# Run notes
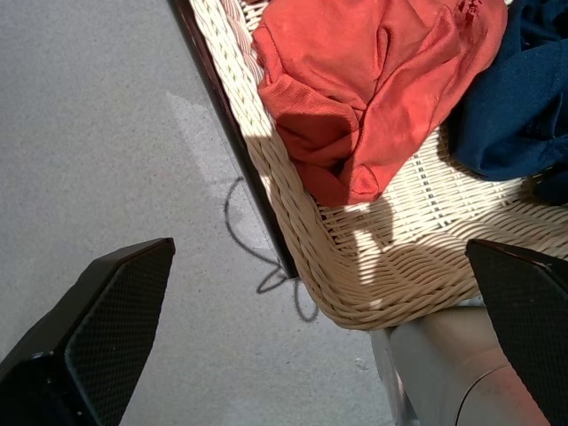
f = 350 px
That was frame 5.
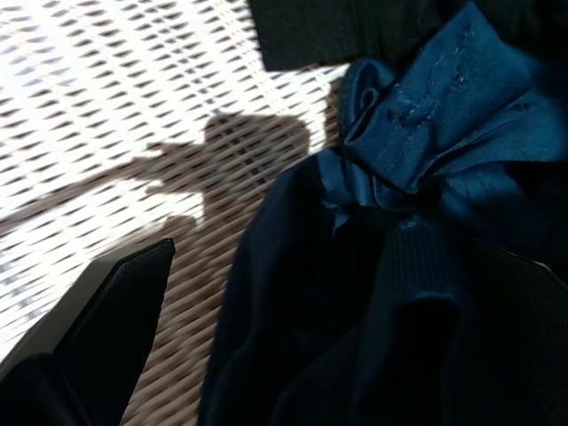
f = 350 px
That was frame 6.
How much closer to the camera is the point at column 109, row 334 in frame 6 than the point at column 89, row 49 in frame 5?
54.0 centimeters
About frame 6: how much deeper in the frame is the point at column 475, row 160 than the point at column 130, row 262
4.5 centimeters
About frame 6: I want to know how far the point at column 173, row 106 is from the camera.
14.2 centimeters
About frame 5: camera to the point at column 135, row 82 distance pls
61.0 centimeters
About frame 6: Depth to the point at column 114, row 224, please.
13.5 centimeters
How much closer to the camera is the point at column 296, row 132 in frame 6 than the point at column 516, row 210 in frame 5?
10.5 centimeters
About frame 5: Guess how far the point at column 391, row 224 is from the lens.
25.4 centimeters
